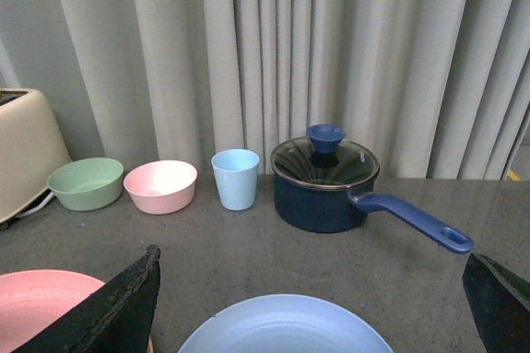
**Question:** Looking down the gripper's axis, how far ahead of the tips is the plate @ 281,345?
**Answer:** 0.173 meters

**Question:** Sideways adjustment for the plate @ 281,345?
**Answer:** 0.006 meters left

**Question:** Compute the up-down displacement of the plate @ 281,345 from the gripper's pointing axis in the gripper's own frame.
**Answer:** 0.274 meters down

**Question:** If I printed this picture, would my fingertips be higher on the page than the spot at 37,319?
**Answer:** yes

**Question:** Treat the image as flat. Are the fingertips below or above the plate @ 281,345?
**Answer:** above

